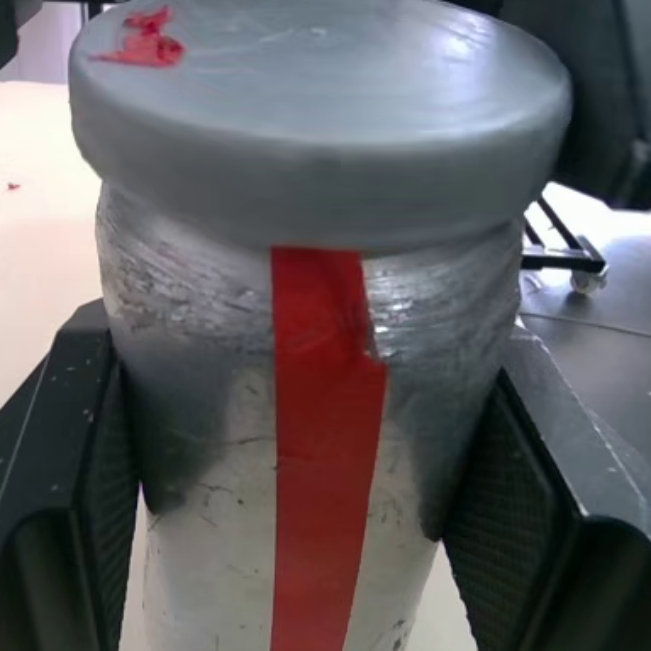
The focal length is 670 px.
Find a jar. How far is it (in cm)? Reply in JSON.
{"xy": [309, 519], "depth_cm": 6.8}
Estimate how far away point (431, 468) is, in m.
0.069
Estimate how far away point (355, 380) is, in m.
0.059
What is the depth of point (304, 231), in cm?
5.4
